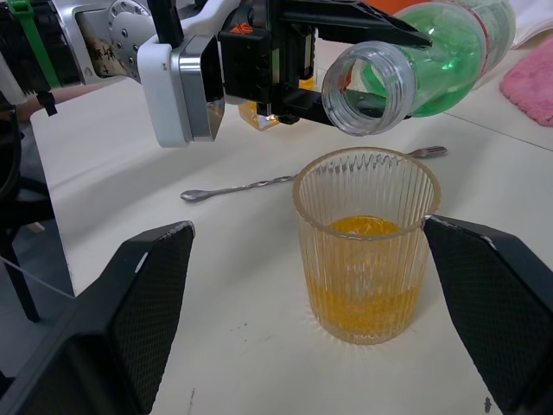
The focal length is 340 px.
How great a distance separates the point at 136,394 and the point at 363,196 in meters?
0.17

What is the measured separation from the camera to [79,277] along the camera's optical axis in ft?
0.88

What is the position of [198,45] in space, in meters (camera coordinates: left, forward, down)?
(0.032, 0.141, -0.066)

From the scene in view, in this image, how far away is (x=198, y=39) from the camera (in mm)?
146

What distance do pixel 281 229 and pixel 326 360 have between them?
0.358ft

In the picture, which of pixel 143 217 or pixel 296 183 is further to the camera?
pixel 143 217

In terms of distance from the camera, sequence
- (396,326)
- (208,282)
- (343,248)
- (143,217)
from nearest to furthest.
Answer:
(343,248)
(396,326)
(208,282)
(143,217)

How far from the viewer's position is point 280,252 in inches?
10.27

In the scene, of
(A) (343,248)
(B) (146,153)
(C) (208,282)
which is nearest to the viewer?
(A) (343,248)

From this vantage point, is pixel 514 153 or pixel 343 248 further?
pixel 514 153

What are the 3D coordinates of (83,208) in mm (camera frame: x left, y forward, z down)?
(191, 334, 4)

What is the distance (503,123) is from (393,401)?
11.85 inches

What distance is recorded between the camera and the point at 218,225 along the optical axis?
0.953ft

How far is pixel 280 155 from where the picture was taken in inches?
14.06

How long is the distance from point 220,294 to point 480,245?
7.58 inches

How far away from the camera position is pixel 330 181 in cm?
19.6

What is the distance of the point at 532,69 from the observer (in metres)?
0.36

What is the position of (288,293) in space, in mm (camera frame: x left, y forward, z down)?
(-8, 234, 61)

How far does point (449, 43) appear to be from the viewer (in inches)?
6.73

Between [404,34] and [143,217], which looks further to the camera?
[143,217]

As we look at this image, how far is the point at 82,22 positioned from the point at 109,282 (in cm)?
22.4

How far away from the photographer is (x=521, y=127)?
331mm

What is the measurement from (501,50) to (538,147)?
0.470 feet
